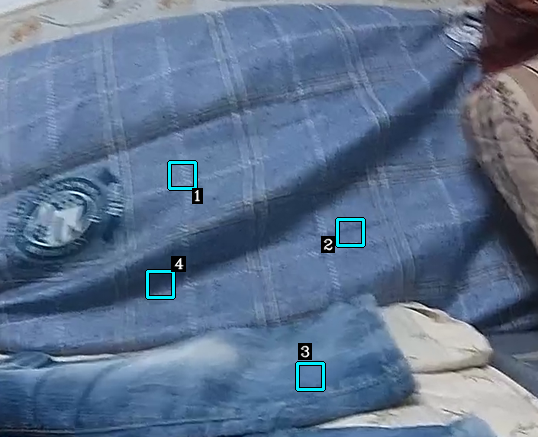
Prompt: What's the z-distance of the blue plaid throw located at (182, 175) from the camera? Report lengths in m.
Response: 0.543 metres.

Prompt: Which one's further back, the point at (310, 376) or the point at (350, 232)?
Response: The point at (350, 232).

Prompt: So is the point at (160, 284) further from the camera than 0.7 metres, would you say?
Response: No.

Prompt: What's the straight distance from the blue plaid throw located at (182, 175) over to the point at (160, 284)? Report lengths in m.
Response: 0.131 metres.

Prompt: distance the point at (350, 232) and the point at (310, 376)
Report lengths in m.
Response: 0.205 metres.

